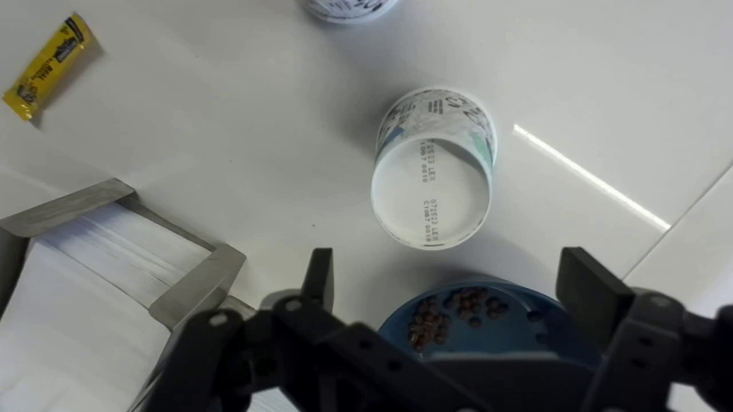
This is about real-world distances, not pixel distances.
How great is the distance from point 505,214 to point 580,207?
0.055m

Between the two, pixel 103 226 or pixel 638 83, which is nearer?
pixel 638 83

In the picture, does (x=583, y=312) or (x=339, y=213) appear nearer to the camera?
(x=583, y=312)

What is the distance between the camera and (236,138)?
1.142 feet

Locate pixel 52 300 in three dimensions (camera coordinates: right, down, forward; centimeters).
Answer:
(-24.3, 7.0, 32.2)

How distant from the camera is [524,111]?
0.304 meters

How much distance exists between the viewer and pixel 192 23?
32.0 cm

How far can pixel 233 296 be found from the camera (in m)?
0.410

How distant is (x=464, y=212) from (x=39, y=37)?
0.372m

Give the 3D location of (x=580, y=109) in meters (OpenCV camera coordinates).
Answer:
(0.149, -0.071, 0.298)

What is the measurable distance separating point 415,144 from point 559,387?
147 mm

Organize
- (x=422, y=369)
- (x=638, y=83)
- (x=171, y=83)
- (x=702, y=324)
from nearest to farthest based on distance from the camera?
(x=422, y=369) < (x=702, y=324) < (x=638, y=83) < (x=171, y=83)

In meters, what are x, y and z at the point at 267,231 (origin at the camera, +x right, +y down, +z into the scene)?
(-0.092, 0.020, 0.375)

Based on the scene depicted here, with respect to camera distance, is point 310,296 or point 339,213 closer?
point 310,296

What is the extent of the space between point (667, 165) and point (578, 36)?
114mm

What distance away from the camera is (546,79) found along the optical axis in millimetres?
295

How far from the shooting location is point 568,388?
0.284ft

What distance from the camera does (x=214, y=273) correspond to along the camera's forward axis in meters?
0.349

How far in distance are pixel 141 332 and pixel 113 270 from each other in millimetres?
52

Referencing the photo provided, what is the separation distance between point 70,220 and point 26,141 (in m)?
0.131

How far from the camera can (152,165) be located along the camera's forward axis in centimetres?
37.0

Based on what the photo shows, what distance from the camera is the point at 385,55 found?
0.306m

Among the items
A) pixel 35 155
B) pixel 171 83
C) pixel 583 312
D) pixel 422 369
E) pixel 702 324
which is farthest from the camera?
pixel 35 155
